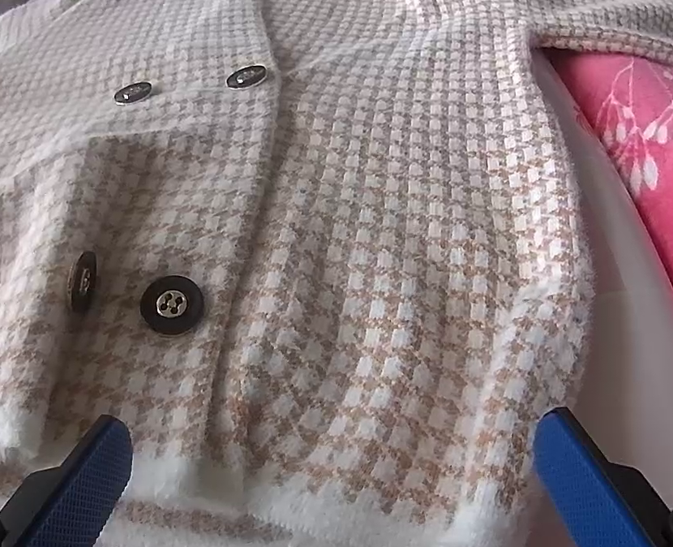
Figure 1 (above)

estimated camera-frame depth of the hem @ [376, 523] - 16.1 centimeters
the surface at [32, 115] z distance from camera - 29.0 centimeters
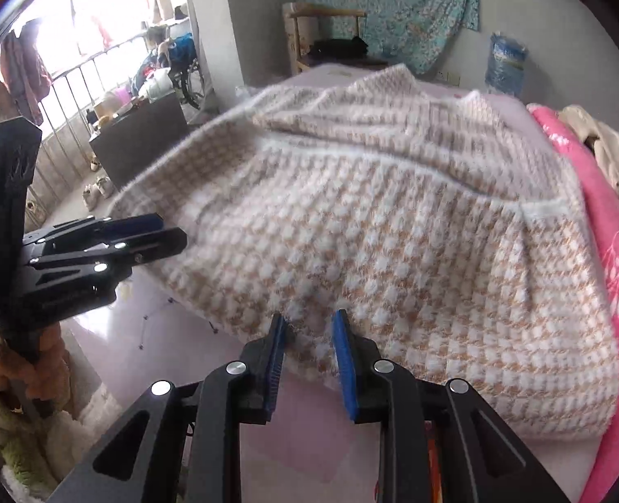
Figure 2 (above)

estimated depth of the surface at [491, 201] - 15.7 centimeters
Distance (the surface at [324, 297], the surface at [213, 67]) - 179.1 centimeters
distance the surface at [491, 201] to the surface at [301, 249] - 15.3 centimeters
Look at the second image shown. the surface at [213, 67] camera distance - 124.6 centimeters
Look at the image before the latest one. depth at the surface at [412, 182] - 26.8 centimeters
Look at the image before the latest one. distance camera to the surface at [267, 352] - 19.9 centimeters
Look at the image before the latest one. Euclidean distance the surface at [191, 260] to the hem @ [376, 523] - 13.8 centimeters
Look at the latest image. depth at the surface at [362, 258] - 14.2 centimeters
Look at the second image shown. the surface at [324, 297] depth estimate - 13.7 centimeters
